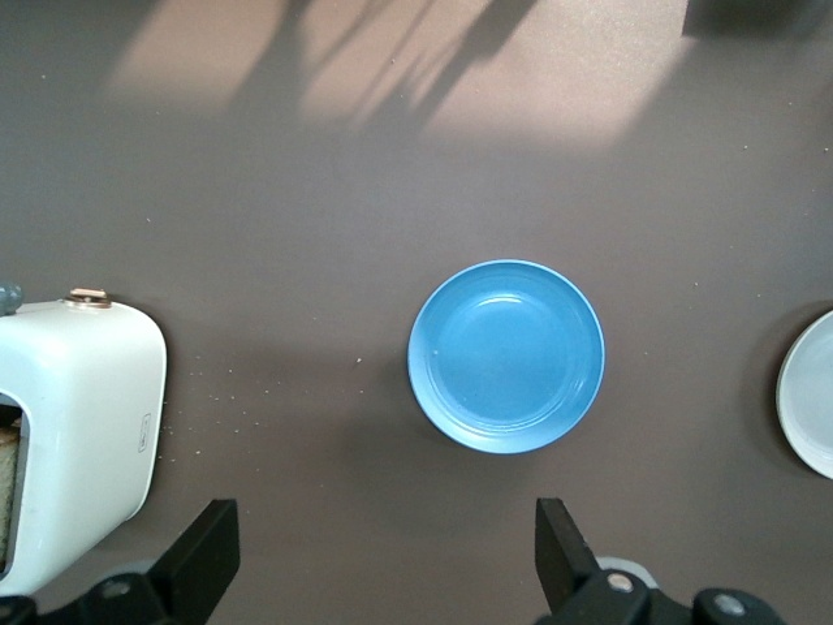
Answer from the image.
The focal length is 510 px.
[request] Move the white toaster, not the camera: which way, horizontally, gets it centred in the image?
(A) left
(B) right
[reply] (B)
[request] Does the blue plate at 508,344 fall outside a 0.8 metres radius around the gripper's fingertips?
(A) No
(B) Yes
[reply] (A)
